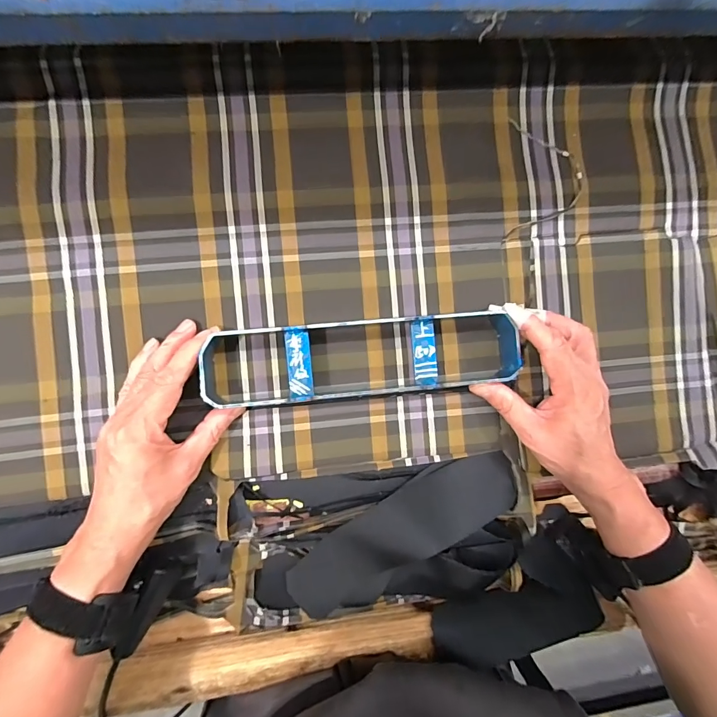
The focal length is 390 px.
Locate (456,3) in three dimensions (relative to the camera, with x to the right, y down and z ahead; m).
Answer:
(0.063, -0.227, 0.250)

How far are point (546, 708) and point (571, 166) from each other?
0.421 metres

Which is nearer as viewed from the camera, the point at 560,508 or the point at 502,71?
the point at 502,71

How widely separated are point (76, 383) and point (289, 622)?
280 mm

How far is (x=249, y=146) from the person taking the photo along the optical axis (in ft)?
1.112

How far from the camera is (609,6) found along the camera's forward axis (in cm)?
26.0

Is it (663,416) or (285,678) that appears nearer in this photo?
(285,678)

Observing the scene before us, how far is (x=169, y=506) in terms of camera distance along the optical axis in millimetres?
295

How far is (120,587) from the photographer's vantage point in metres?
0.280

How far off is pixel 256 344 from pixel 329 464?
4.83 inches

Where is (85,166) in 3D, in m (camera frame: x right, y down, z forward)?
(-0.227, -0.159, 0.324)

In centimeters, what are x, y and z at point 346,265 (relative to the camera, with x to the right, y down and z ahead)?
(-1.1, -8.2, 34.7)

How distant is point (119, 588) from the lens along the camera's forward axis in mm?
280

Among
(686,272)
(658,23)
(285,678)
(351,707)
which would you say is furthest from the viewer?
(686,272)

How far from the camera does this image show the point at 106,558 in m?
0.268

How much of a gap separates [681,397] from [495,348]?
0.190 meters

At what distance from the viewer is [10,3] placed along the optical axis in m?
0.223

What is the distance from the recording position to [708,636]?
0.902 feet

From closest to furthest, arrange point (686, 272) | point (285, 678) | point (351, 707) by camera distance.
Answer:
point (351, 707) < point (285, 678) < point (686, 272)

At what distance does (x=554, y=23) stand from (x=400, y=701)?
1.483 ft

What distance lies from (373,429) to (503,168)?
0.876 ft

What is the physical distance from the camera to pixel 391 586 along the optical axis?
1.211 ft
